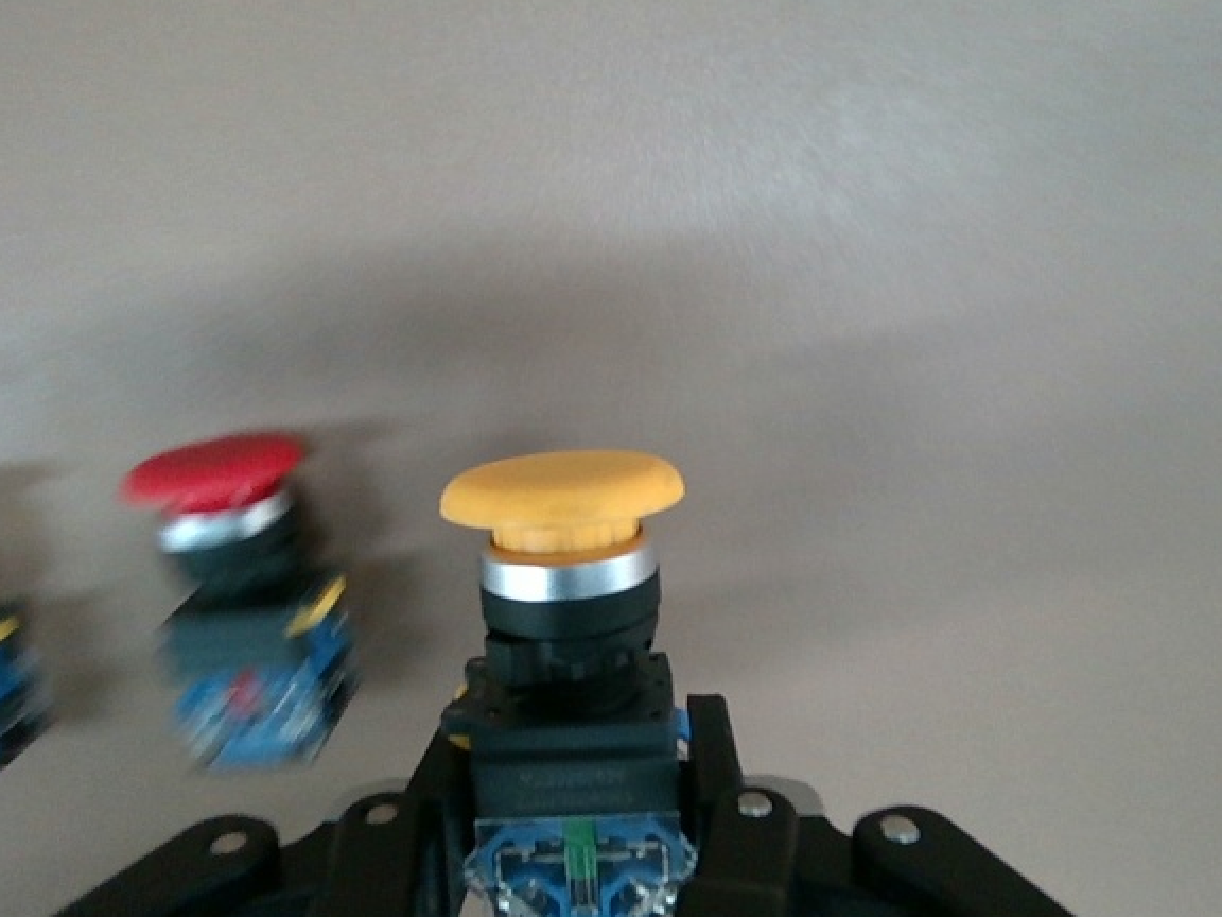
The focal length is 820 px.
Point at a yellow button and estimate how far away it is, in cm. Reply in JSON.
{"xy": [582, 499], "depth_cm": 13.2}
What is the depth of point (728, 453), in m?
0.219
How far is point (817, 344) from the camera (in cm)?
21.3
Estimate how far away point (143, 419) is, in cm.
21.6
